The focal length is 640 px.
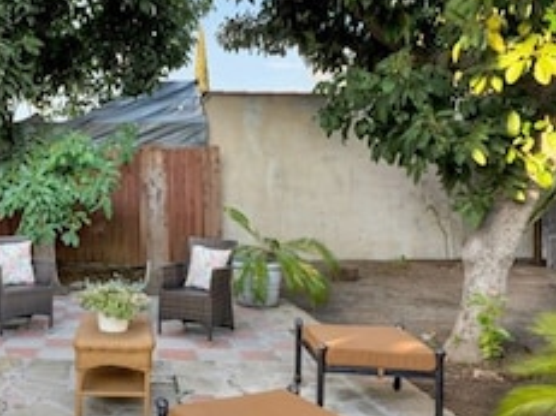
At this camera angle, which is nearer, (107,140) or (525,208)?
(525,208)

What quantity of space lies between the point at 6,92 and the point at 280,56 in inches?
177

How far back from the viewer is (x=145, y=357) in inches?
153

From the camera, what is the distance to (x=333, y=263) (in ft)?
26.4

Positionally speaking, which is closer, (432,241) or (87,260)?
(87,260)

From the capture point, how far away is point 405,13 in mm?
5470

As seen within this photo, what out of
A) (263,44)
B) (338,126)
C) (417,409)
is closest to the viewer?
(417,409)

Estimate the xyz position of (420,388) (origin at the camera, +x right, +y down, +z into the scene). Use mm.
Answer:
(937, 1304, 5148)

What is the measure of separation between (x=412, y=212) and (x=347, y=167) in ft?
4.11

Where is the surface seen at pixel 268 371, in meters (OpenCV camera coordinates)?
(-0.14, 1.25, 5.11)

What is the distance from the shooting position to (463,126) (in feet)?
16.3

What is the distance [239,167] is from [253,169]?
225mm

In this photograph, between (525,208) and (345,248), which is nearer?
(525,208)

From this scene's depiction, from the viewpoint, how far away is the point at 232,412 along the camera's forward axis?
299cm

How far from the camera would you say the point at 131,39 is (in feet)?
29.9

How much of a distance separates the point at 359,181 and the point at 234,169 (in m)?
2.00

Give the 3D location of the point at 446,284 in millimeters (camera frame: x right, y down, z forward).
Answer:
(2011, 975, 9224)

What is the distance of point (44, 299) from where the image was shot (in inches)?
223

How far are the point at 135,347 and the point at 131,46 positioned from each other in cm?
638

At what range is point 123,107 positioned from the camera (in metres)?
10.7

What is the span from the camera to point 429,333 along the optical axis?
21.9 ft

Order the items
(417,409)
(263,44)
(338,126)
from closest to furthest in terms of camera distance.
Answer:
(417,409) → (338,126) → (263,44)

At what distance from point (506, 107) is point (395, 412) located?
224cm
